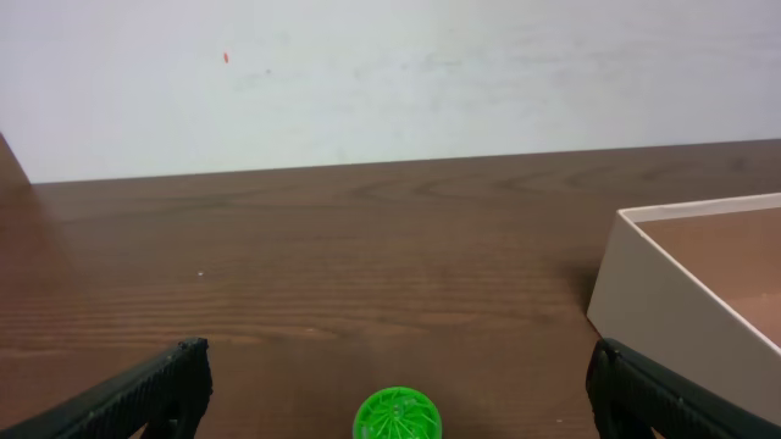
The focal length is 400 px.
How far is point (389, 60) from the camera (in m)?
0.540
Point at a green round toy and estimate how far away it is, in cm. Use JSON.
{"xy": [397, 415], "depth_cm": 22.8}
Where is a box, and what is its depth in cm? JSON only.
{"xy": [685, 304], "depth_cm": 21.6}
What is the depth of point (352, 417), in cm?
26.1
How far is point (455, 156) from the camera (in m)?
0.615
